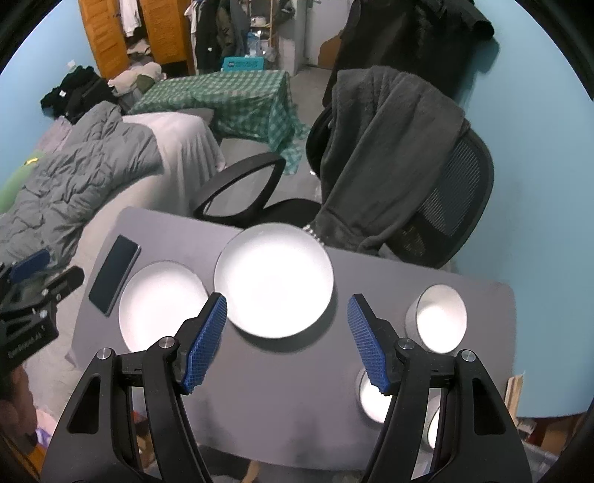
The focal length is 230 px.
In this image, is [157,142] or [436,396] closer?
[436,396]

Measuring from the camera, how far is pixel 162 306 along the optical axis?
1.056ft

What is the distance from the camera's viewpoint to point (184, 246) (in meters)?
0.376

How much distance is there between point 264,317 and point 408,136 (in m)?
0.409

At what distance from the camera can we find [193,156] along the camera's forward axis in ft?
3.205

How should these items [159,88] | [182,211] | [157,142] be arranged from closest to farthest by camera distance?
[157,142]
[182,211]
[159,88]

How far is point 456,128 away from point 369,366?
42.2 centimetres

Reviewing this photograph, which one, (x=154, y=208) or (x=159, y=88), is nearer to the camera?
(x=154, y=208)

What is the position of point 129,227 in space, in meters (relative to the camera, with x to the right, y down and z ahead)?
(-0.318, -0.029, 0.388)

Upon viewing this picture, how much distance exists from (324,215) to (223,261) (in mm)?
370

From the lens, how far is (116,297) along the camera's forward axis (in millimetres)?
324

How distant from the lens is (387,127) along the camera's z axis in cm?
37.9

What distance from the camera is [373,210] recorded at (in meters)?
0.505

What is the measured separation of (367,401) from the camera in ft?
0.858

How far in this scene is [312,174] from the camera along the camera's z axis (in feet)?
4.306

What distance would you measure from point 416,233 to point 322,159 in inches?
11.24

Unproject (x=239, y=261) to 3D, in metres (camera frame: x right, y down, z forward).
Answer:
(-0.071, 0.030, 0.340)

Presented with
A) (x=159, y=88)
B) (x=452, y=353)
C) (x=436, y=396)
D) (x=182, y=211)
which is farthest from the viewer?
(x=159, y=88)

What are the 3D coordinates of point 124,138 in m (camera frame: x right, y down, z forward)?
(-0.666, -0.424, 0.706)

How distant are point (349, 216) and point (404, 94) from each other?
327mm

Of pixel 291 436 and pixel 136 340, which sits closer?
pixel 291 436

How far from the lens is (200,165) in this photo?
105.0 centimetres

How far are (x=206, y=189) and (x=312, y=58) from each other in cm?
252.9
